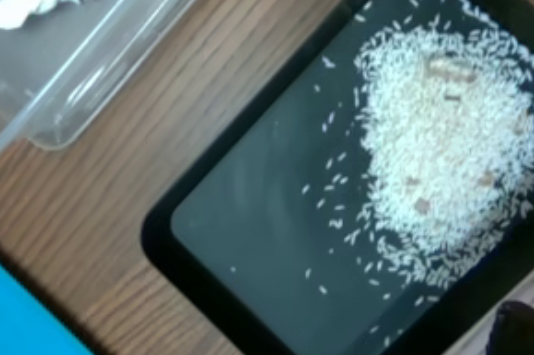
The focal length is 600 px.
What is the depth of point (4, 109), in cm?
44.6
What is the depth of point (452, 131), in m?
0.386
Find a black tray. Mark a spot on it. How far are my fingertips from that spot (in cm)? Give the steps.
Where the fingertips would meet: pixel (197, 332), depth ≈ 9.5 cm
Black tray: pixel (341, 343), depth ≈ 40.6 cm
Forward = object depth - fingertip depth = 40.6 - 9.5 = 31.1 cm
Right of the fingertips ≈ 9.7 cm
Down from the fingertips ≈ 12.2 cm
Total distance = sqrt(forward^2 + right^2 + down^2) = sqrt(31.1^2 + 9.7^2 + 12.2^2) = 34.8 cm
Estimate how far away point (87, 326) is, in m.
0.441
